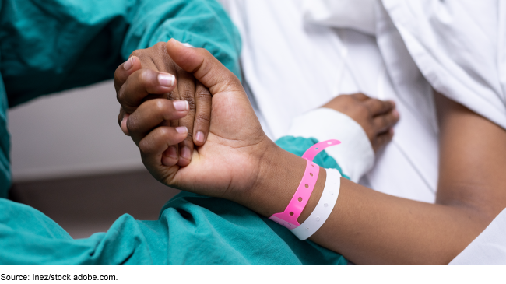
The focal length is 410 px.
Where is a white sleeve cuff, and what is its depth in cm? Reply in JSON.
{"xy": [342, 131], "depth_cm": 42.1}
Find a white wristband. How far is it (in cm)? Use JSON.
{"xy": [321, 206], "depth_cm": 32.2}
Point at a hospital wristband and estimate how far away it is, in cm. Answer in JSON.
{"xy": [303, 187], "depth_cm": 32.0}
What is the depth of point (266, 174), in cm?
31.2
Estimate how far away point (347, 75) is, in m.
0.49
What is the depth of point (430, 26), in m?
0.43
